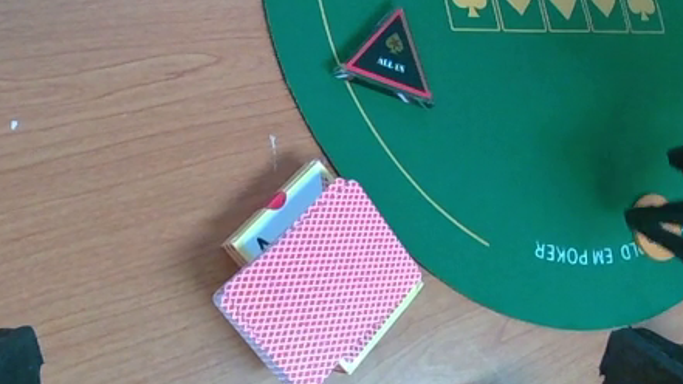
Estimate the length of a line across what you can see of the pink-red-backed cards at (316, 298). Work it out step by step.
True size ≈ 9.0 cm
Endpoints: (257, 354), (389, 230)
Size in the image = √((389 - 257)² + (354 - 230)²) = 181 px
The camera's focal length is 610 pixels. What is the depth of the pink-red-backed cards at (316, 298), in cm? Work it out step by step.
Distance = focal length · true size / size in the image = 610 · 9.0 / 181 = 30.3 cm
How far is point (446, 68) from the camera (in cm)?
39.3
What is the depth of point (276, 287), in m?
0.28
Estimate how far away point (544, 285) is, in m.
0.39
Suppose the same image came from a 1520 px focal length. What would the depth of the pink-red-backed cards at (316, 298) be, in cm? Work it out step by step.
Distance = focal length · true size / size in the image = 1520 · 9.0 / 181 = 75.6 cm
